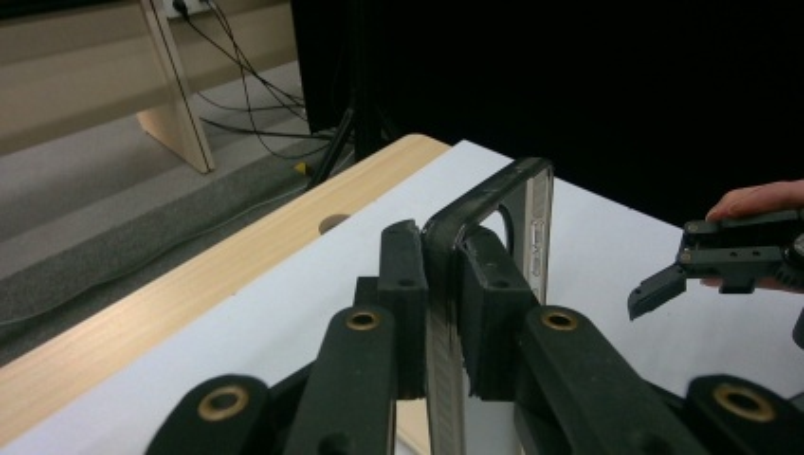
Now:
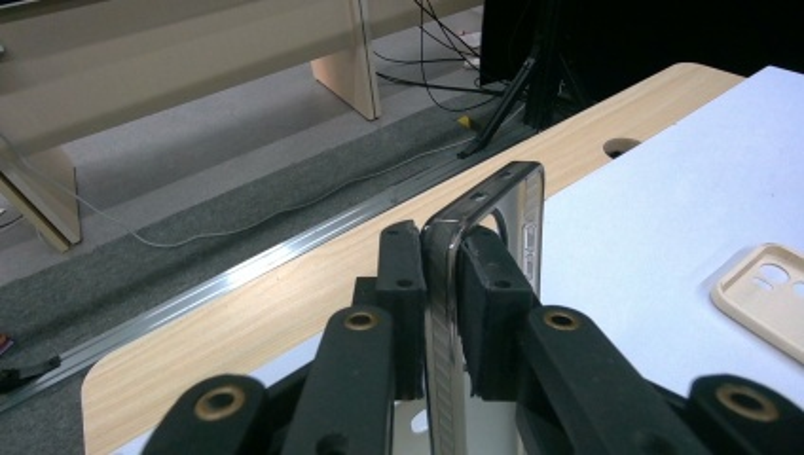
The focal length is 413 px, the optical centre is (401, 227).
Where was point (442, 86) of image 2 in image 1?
[281, 133]
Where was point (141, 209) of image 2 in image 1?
out of view
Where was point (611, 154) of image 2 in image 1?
[324, 230]
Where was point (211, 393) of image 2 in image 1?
on the gripper
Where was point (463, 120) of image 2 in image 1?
[300, 167]
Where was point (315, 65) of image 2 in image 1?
[141, 117]
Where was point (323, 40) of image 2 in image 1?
[133, 97]
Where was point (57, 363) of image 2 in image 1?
out of view
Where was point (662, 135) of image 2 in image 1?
[361, 211]
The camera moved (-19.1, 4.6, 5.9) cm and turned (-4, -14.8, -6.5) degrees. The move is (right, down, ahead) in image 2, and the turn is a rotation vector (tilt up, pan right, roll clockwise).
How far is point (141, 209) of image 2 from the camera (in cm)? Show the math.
Match in image 1: out of view, so can't triangulate
Depth ≈ 150.2 cm
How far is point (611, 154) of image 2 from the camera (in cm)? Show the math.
Match in image 1: (324, 230)
Lens distortion: small
Without the rotation = (324, 230) rotated by (4, 14.8, 6.5) degrees = (433, 199)
Shift in x = 433 − 611 = -178 px
Pixels from centre = 433 − 401 = 32 px
Depth = (focal length × move right − pixels from centre × move ahead) ÷ shift = (413 × (-19.1) − 32 × 5.9) ÷ (-178) = (-7888.3 − 188.8) ÷ (-178) = -8077.1 ÷ (-178) = 45.4 cm
